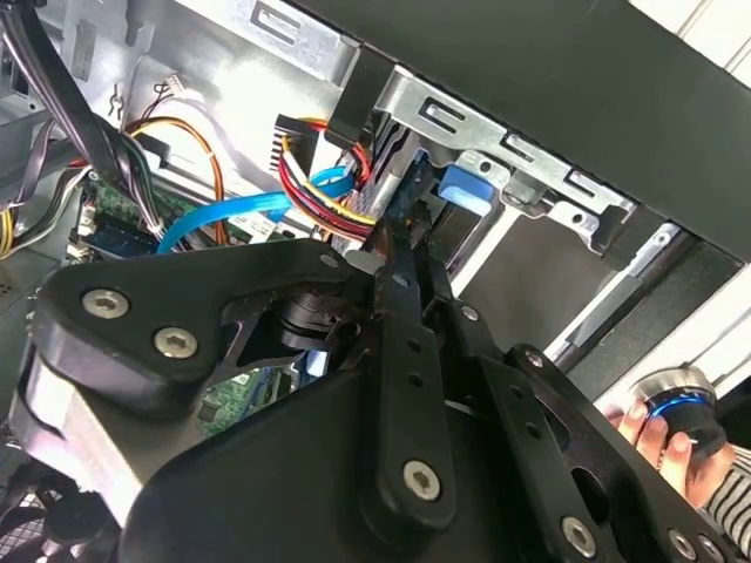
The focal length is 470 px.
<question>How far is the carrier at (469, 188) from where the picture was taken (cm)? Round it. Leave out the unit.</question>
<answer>14</answer>
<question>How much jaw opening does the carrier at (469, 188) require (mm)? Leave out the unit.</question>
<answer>11</answer>
